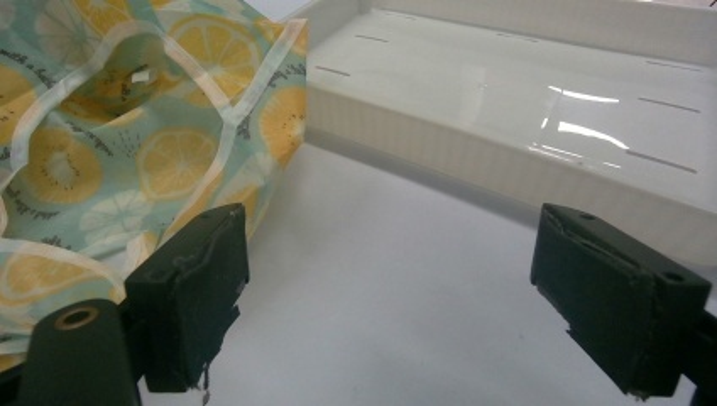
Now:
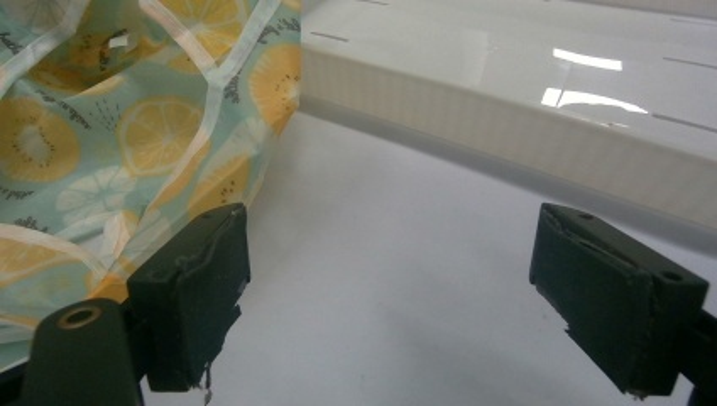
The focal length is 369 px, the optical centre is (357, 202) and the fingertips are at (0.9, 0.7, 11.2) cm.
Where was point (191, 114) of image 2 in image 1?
[204, 143]
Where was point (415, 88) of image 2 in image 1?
[410, 125]
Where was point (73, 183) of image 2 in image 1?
[95, 205]
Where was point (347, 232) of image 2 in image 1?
[345, 256]
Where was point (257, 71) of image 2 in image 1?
[267, 111]
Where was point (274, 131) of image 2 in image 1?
[280, 164]
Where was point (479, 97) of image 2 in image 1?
[471, 135]
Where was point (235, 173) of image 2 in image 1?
[244, 201]
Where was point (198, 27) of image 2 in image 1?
[215, 70]
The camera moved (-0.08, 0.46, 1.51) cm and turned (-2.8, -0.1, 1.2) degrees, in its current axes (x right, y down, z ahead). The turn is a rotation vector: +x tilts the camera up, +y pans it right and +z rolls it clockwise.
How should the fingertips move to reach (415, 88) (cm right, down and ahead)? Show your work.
In image 1: (410, 125)
Lens distortion: small
Corrected for the turn = (410, 125) rotated by (2.8, 0.1, -1.2) degrees = (409, 105)
Shift in y = 105 - 88 = 17 px
Pixels from centre = 105 - 202 = -97 px
Depth = (focal length × move down - pixels from centre × move ahead) / shift = (369 × 0.46 - (-97) × 1.51) / 17 = (169.74 - (-146.47)) / 17 = 316.21 / 17 = 18.6 cm
Right of the camera = (x - centre x) × depth / focal length = (415 - 357) × 18.6 / 369 = 2.9 cm
Down from the camera = (y - centre y) × depth / focal length = (88 - 202) × 18.6 / 369 = -5.7 cm
Offset = (right, down, depth) - fingertips = (2.9, -5.7, 18.6) - (0.9, 0.7, 11.2) = (2.0, -6.4, 7.4) cm
Between the fingers? no
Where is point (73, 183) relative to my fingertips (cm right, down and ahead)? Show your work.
In image 1: (95, 205)
Lens distortion: small
Corrected for the turn = (95, 205) rotated by (2.8, 0.1, -1.2) degrees = (96, 192)
Shift in x = 96 - 73 = 23 px
Pixels from centre = 96 - 357 = -261 px
Depth = (focal length × move right - pixels from centre × move ahead) / shift = (369 × (-0.08) - (-261) × 1.51) / 23 = (-29.52 - (-394.11)) / 23 = 364.59 / 23 = 15.9 cm
Right of the camera = (x - centre x) × depth / focal length = (73 - 357) × 15.9 / 369 = -12.2 cm
Down from the camera = (y - centre y) × depth / focal length = (183 - 202) × 15.9 / 369 = -0.8 cm
Offset = (right, down, depth) - fingertips = (-12.2, -0.8, 15.9) - (0.9, 0.7, 11.2) = (-13.1, -1.5, 4.7) cm
Between the fingers? no
